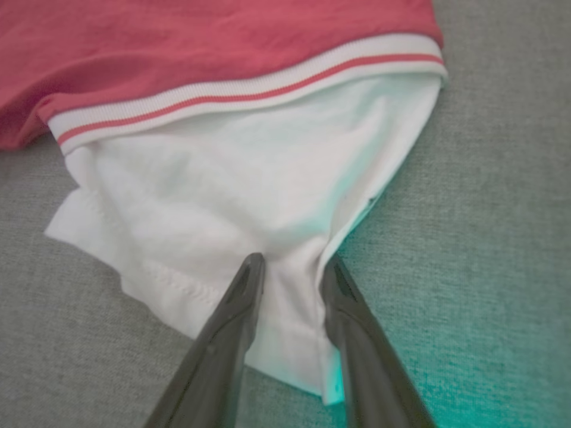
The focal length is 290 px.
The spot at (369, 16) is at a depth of 12.5 centimeters.
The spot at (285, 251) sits 9.7 centimeters from the camera.
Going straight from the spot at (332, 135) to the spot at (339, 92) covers 1.9 centimeters.
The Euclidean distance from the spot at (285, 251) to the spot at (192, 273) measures 3.3 centimeters.
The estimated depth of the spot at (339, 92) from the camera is 11.6 centimeters.
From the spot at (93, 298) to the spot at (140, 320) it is 2.3 centimeters.
